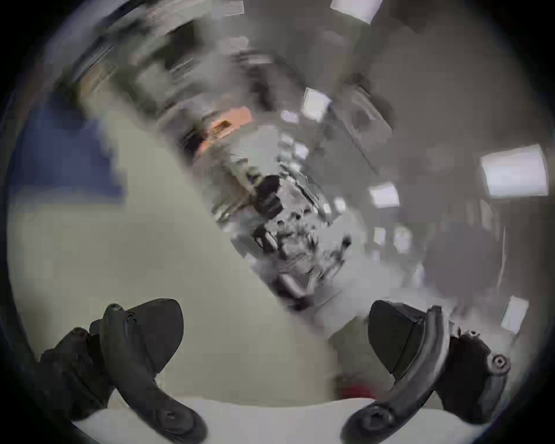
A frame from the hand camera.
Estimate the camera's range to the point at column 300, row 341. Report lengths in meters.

0.582m

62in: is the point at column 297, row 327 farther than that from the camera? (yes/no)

no

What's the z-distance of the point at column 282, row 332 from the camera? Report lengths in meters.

0.581m

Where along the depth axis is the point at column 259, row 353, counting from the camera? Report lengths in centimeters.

41.0cm

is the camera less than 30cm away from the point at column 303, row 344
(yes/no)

no

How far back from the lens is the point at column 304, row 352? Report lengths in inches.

20.2in

